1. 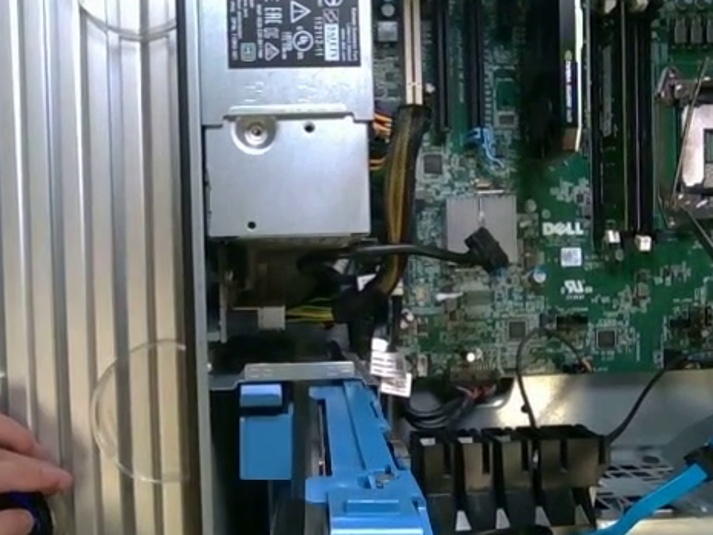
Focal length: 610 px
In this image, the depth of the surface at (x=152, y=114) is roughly 39 cm.
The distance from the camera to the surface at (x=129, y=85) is 39 cm.
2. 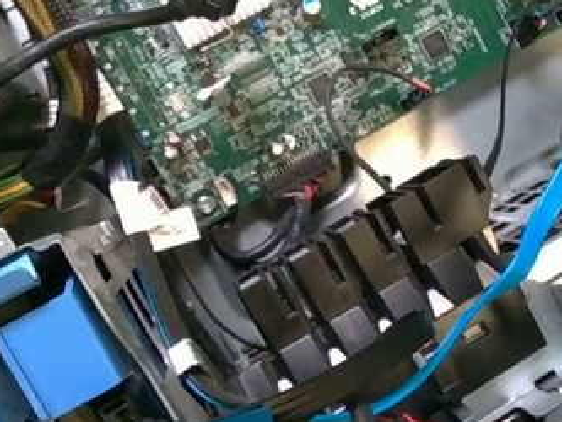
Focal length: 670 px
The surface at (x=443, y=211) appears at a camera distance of 24 cm.
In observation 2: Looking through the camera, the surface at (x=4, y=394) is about 17 cm away.
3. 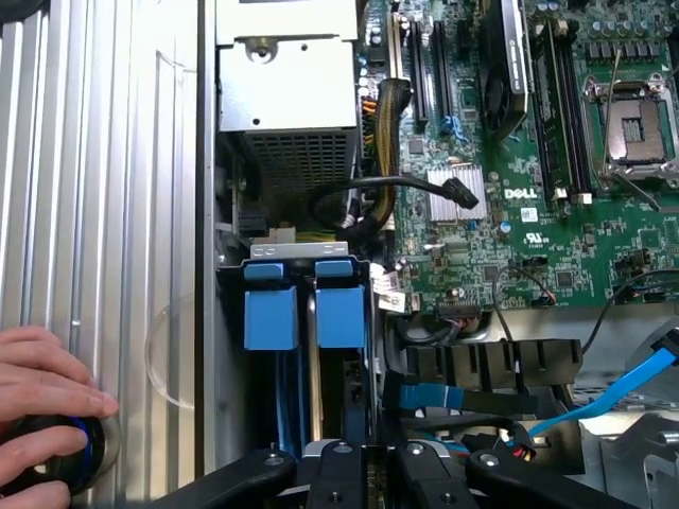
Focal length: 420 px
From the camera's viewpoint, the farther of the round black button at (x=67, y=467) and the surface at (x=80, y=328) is the surface at (x=80, y=328).
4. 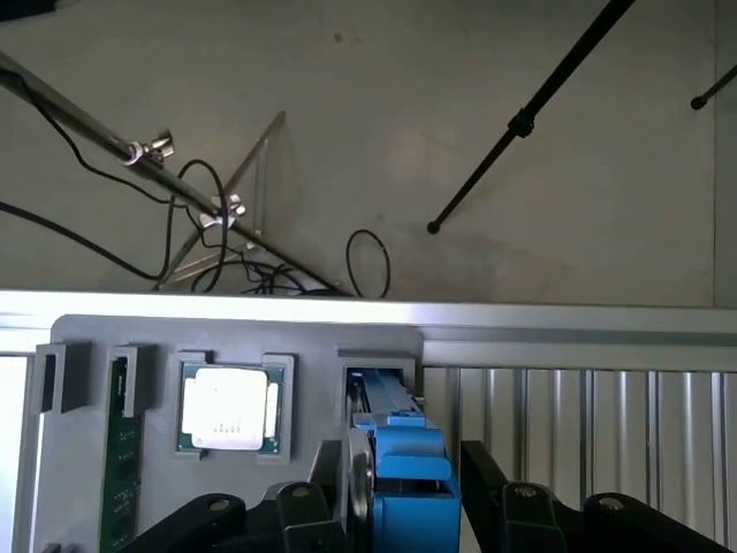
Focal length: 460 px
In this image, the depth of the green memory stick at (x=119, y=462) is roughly 23 cm.
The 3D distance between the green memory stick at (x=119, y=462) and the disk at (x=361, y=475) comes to 18 cm.
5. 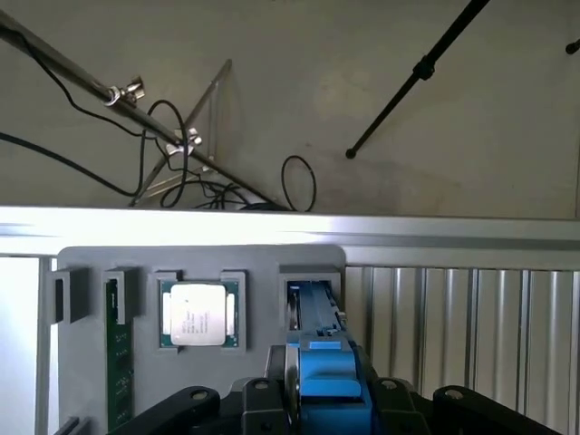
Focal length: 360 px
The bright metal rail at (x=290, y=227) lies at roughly 26 cm from the camera.
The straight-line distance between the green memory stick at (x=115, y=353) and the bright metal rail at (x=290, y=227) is 15 cm.
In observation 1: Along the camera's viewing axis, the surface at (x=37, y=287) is 38 cm out.
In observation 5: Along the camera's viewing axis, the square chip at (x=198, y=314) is 24 cm out.
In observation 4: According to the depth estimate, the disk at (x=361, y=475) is 10 cm from the camera.
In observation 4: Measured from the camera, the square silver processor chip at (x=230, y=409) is 24 cm away.
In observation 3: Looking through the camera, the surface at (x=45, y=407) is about 28 cm away.
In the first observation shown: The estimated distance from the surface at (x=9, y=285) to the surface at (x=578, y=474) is 36 cm.
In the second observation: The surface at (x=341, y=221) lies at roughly 26 cm from the camera.
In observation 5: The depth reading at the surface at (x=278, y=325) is 25 cm.
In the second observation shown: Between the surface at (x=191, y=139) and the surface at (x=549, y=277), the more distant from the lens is the surface at (x=191, y=139).
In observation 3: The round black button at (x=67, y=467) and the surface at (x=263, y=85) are 29 cm apart.
